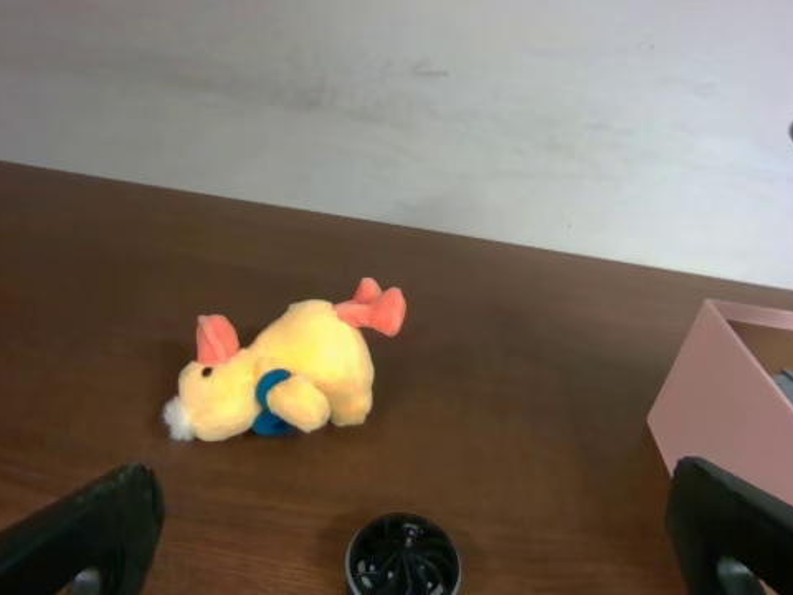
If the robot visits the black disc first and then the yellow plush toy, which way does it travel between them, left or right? left
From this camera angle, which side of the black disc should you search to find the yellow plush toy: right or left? left
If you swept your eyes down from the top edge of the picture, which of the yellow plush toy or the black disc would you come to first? the yellow plush toy
